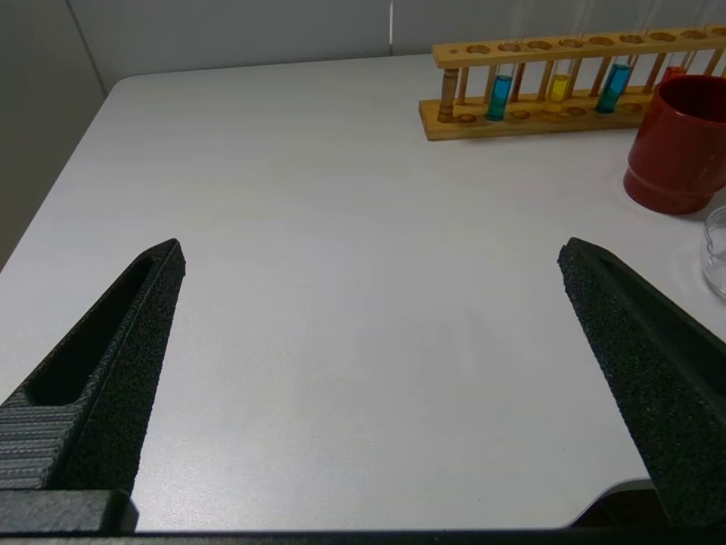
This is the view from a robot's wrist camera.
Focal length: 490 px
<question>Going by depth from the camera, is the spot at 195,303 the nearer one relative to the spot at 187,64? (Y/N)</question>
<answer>Y</answer>
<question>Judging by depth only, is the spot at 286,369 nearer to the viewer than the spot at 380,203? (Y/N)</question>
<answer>Y</answer>
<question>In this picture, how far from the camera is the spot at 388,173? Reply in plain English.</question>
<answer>It's 0.502 metres away.</answer>
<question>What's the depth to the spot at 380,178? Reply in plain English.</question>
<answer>Somewhere near 0.498 metres.</answer>
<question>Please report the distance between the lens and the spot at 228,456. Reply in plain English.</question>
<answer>0.288 metres.</answer>
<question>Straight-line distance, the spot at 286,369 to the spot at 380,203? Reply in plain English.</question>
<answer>I get 0.199 metres.</answer>
